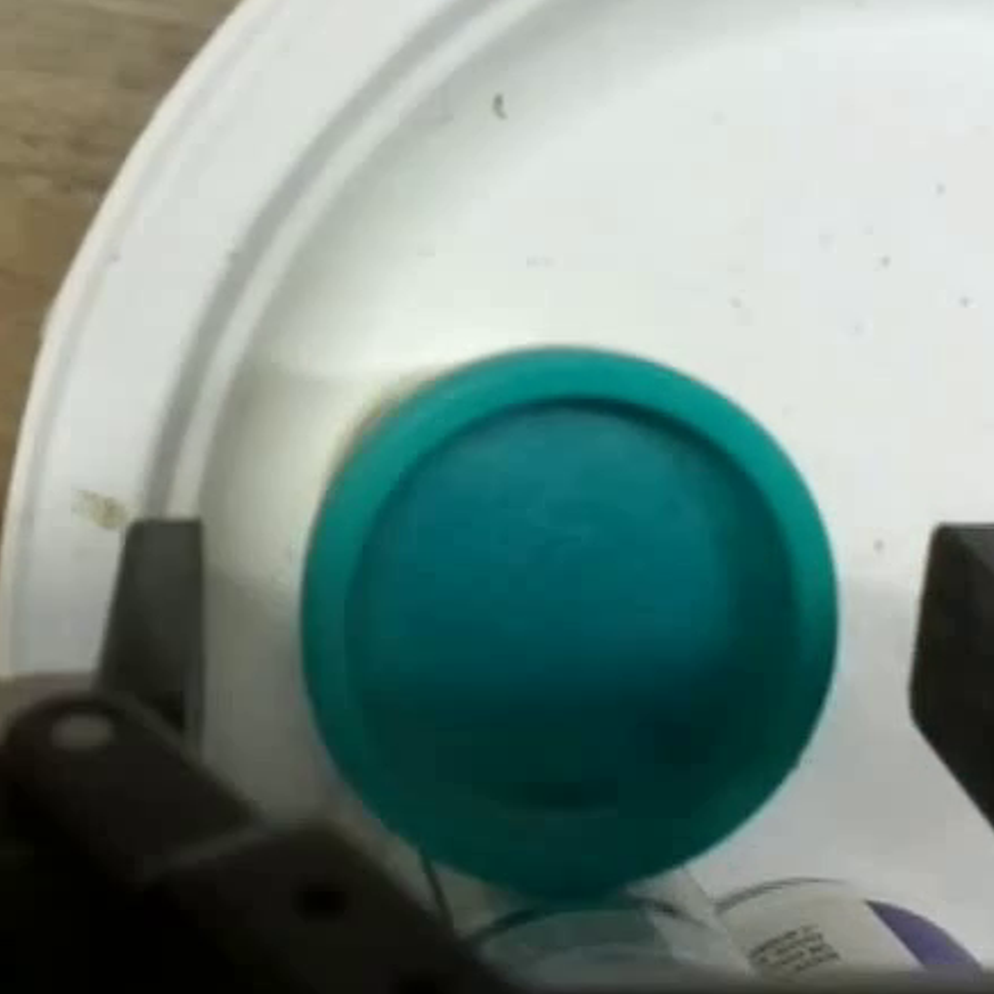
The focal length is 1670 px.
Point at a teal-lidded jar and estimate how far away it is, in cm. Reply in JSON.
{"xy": [573, 605], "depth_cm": 17.3}
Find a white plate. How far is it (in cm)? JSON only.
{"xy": [988, 51], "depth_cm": 20.0}
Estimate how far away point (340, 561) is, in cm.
17.0
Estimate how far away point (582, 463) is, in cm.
17.2
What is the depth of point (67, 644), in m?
0.19
